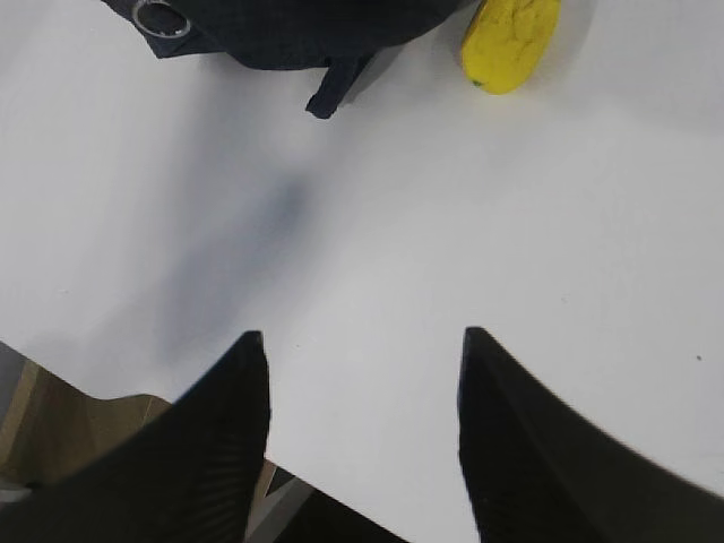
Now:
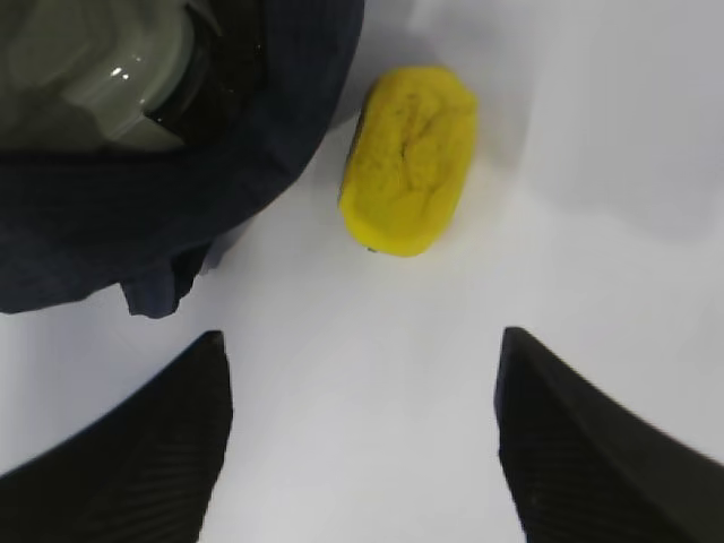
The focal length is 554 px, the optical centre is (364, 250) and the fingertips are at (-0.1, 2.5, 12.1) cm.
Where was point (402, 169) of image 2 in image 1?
[511, 25]
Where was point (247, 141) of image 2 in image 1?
out of view
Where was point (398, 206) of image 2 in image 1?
[503, 51]
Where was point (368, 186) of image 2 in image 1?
[485, 34]
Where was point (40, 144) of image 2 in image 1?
out of view
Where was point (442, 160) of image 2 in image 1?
[537, 24]
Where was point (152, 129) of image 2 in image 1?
out of view
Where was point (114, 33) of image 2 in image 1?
out of view
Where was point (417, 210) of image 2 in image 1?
[515, 56]
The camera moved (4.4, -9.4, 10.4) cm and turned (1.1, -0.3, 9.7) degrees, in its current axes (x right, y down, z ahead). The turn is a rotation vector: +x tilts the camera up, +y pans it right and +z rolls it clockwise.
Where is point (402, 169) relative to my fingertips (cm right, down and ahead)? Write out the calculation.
Match in image 1: (511, 25)
Lens distortion: small
With the camera's turn undone = (511, 25) rotated by (-1.1, 0.3, -9.7) degrees = (474, 15)
Disparity in y = 15 - 169 = -154 px
Pixels from centre = 15 - 250 = -235 px
Depth = (focal length * move down - pixels from centre * move ahead) / disparity = (554 * (-9.4) - (-235) * 10.4) / (-154) = (-5207.6 - (-2444)) / (-154) = -2763.6 / (-154) = 17.9 cm
Right of the camera = (x - centre x) * depth / focal length = (402 - 364) * 17.9 / 554 = 1.2 cm
Down from the camera = (y - centre y) * depth / focal length = (169 - 250) * 17.9 / 554 = -2.6 cm
Offset = (right, down, depth) - fingertips = (1.2, -2.6, 17.9) - (-0.1, 2.5, 12.1) = (1.3, -5.1, 5.8) cm
Would the fingertips close on that exact spot? no
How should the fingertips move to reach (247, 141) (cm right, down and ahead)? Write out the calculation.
Match in image 1: out of view, so can't triangulate
Estimated depth ≈ 18.8 cm
Right of the camera = (x - centre x) * depth / focal length = (247 - 364) * 18.8 / 554 = -4.0 cm
Down from the camera = (y - centre y) * depth / focal length = (141 - 250) * 18.8 / 554 = -3.7 cm
Offset = (right, down, depth) - fingertips = (-4.0, -3.7, 18.8) - (-0.1, 2.5, 12.1) = (-3.9, -6.2, 6.7) cm
Would the fingertips close on that exact spot? no
